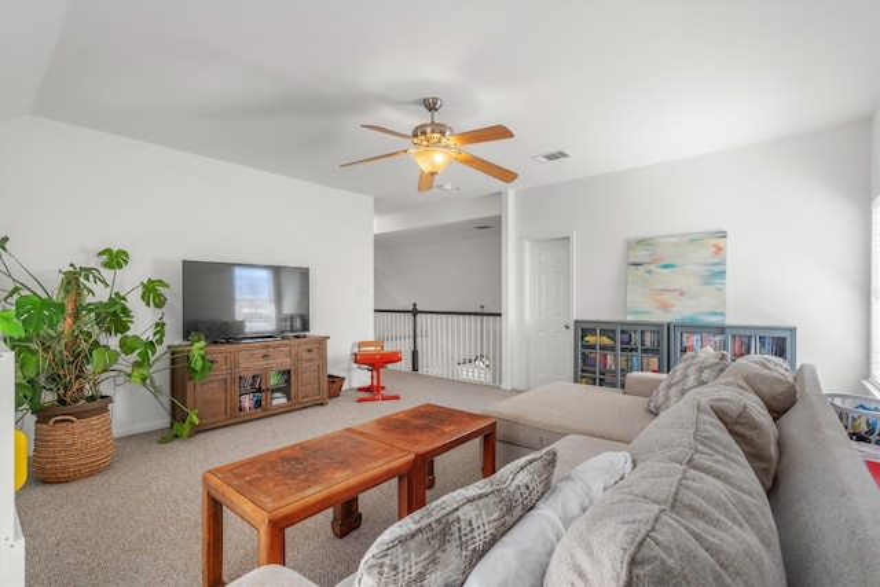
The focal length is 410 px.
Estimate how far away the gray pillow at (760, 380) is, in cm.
163.4
